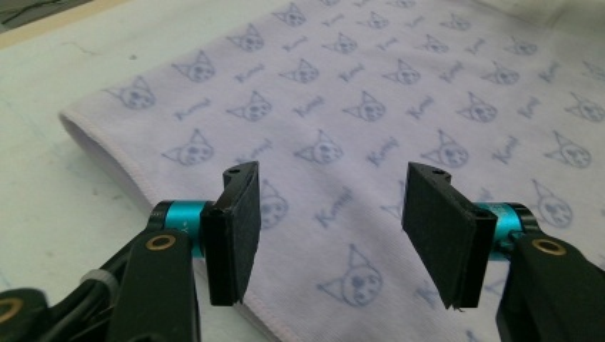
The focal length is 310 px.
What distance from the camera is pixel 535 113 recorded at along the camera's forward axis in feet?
0.75

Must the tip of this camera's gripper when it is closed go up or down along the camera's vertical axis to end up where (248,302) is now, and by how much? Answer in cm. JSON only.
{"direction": "down", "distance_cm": 5.3}

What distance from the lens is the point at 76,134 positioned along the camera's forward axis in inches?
7.51

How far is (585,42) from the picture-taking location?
0.953 feet

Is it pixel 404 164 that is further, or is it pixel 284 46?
pixel 284 46

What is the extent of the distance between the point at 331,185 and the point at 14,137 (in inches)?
8.36

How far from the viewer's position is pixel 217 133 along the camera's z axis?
8.29 inches

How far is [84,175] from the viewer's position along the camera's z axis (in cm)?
18.7

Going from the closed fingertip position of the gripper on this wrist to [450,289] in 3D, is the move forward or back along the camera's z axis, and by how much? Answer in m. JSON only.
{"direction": "back", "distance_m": 0.037}

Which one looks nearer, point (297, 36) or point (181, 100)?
point (181, 100)

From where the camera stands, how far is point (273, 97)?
23.3 cm

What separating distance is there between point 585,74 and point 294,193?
0.893 ft

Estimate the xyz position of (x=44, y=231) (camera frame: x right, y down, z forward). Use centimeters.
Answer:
(-13.8, 3.2, 16.5)

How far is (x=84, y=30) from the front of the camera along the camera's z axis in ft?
0.93

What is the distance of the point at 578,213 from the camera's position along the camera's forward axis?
0.587 ft

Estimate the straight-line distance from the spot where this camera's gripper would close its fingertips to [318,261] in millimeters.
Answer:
59

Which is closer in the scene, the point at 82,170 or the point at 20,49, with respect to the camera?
the point at 82,170

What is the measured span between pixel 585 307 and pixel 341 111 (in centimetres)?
18.7

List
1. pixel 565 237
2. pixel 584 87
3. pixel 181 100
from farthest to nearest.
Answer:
pixel 584 87 → pixel 181 100 → pixel 565 237

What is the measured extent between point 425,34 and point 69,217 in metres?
0.32

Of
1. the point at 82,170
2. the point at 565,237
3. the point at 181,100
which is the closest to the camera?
the point at 565,237

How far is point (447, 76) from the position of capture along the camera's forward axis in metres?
0.25

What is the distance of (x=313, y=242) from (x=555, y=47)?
0.981 ft

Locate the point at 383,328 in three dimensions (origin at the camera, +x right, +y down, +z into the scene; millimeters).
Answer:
(37, 72, 140)

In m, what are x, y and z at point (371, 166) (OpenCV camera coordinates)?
(0.044, -0.003, 0.196)

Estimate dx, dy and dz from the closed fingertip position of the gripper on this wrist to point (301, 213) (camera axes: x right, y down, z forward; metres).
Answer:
(-0.010, 0.016, 0.062)

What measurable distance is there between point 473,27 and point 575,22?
11.1cm
